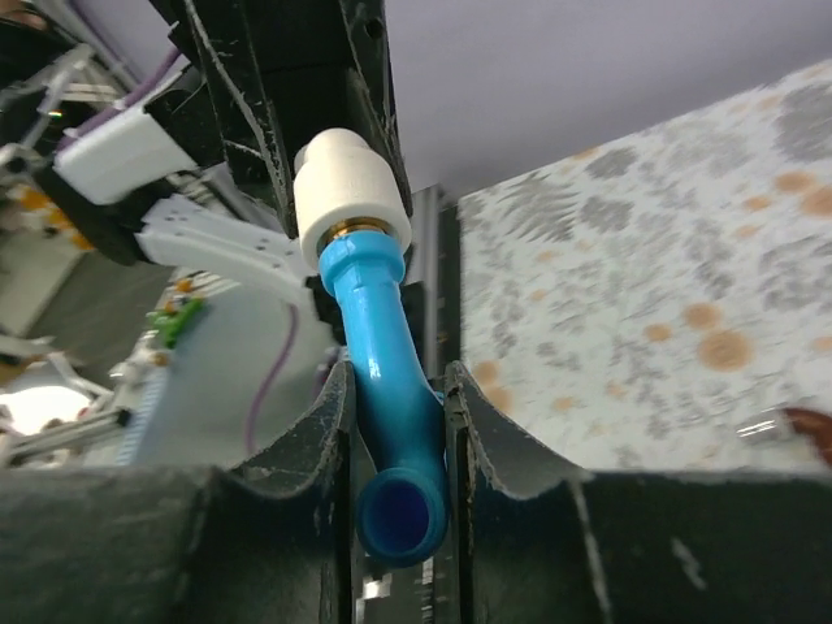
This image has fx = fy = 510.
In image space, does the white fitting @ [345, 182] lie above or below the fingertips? In the picture, the white fitting @ [345, 182] is above the fingertips.
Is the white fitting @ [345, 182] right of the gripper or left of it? Left, as far as I can tell.
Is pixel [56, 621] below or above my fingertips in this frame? Pixel [56, 621] appears below the fingertips in the frame.
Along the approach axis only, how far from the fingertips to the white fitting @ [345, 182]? 56 mm along the approach axis.
